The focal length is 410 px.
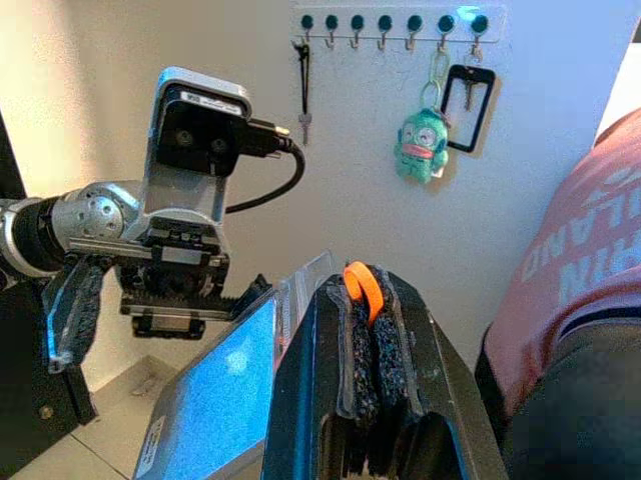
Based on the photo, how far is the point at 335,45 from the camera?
592mm

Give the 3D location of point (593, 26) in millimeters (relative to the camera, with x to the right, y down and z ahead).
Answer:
(290, -218, 432)

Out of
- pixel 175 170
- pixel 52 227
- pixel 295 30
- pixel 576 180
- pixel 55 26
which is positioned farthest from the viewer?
pixel 55 26

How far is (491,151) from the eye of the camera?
0.517m

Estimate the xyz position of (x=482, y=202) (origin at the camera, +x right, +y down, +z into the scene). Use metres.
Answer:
(0.216, -0.040, 0.540)

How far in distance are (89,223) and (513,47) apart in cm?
47.6

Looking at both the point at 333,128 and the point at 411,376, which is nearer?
the point at 411,376

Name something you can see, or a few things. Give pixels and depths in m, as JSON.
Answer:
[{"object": "black badge holder", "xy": [469, 94], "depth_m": 0.508}, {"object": "white hook rack", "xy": [391, 21], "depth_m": 0.531}, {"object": "key", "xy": [303, 90], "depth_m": 0.636}, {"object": "teal plush keychain", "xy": [421, 145], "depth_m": 0.548}]

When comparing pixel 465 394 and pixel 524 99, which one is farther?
pixel 524 99

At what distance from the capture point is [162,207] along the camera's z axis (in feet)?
0.684

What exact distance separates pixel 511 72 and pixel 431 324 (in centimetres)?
49.2

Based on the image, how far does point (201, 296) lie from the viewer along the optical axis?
21.4 cm

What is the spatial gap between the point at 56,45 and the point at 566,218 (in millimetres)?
1017

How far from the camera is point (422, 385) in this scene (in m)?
0.069

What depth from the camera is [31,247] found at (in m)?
0.292

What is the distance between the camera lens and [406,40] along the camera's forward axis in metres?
0.535

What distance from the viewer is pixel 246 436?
13.4 centimetres

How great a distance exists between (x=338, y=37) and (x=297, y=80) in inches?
3.63
